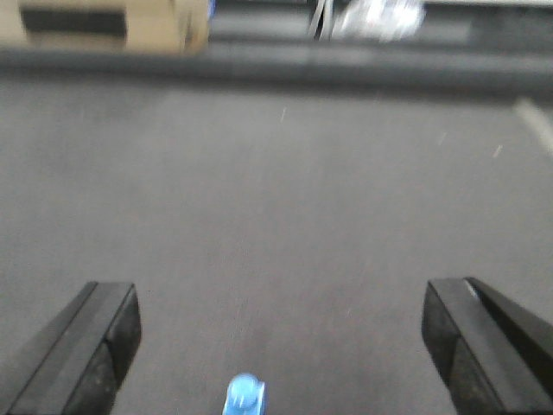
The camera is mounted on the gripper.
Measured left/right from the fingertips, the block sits 0.026 meters to the left.
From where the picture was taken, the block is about 0.372 meters away.
